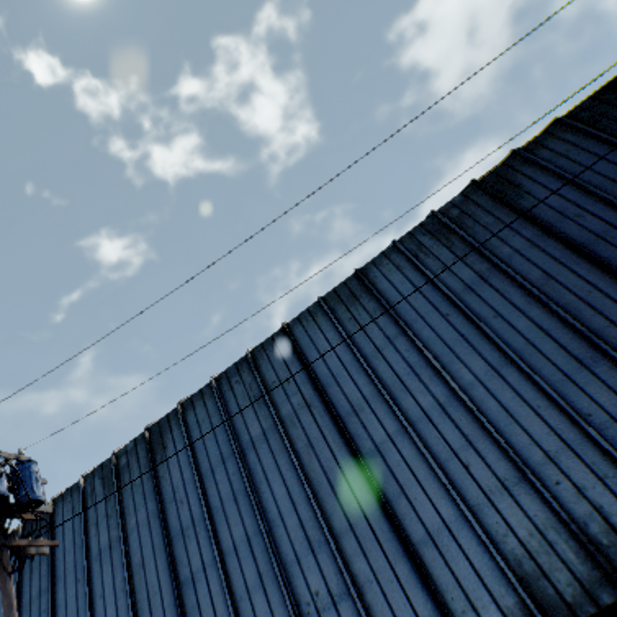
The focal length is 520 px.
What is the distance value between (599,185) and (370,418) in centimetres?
825

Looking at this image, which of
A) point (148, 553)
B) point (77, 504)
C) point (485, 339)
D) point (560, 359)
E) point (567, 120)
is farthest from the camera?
point (77, 504)

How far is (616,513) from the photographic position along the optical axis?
10527 millimetres

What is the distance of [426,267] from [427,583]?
7847 millimetres

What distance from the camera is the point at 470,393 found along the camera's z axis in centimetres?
1288

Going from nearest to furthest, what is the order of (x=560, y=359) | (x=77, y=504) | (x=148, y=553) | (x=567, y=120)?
(x=560, y=359) < (x=148, y=553) < (x=567, y=120) < (x=77, y=504)

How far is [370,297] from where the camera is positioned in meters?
15.7

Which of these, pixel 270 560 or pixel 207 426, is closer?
pixel 270 560

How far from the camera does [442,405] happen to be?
1304cm

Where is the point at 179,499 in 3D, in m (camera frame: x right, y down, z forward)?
(-3.78, 5.47, 15.12)

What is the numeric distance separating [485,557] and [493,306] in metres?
5.66

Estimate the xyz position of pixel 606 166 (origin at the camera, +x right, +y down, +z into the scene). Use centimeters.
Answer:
(753, -371, 1437)

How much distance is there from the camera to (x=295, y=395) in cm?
1515

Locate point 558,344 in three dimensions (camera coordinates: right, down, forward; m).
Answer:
(5.43, 0.74, 12.55)

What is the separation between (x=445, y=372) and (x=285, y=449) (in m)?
4.61

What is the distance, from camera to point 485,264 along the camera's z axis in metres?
14.5

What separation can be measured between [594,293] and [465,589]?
6914mm

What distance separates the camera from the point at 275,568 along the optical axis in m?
12.7

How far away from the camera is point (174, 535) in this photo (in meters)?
14.6

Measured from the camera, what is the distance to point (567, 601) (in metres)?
10.2

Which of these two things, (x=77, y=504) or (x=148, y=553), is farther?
(x=77, y=504)

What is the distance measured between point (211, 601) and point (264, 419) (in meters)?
4.59

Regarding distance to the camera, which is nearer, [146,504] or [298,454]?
[298,454]
